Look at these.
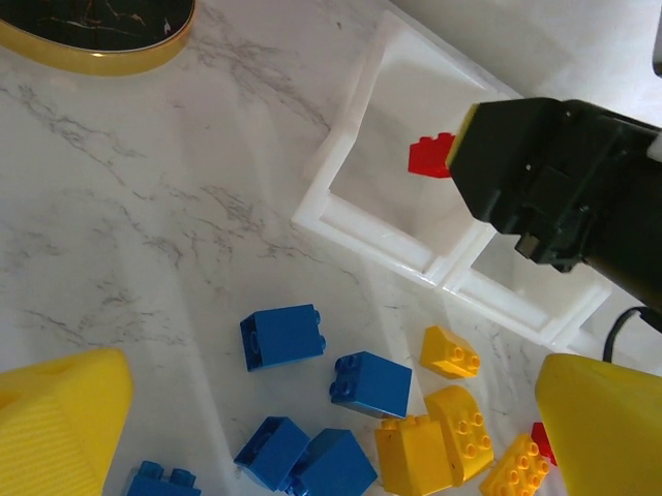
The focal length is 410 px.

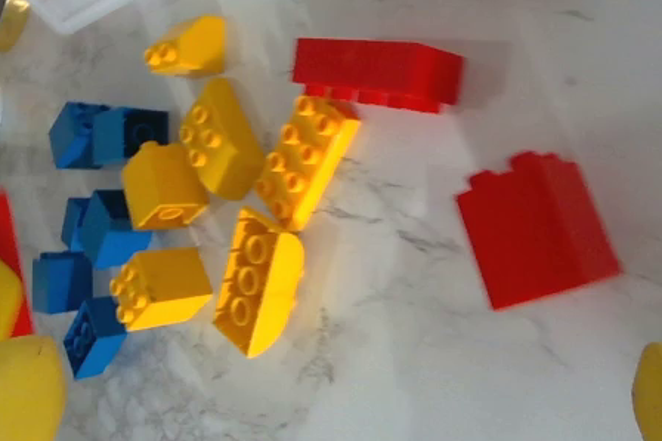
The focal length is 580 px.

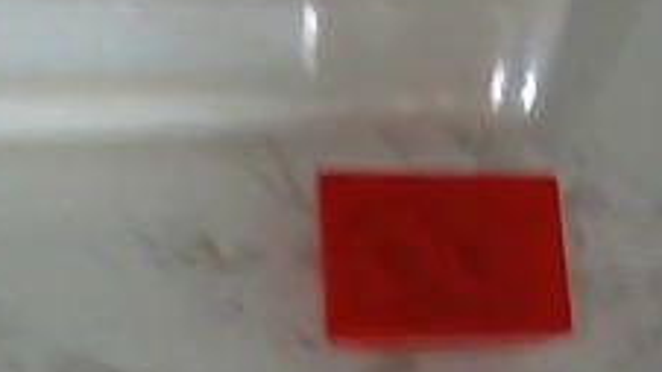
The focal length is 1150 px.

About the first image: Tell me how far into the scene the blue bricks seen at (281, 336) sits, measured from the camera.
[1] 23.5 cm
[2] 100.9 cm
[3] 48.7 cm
[1]
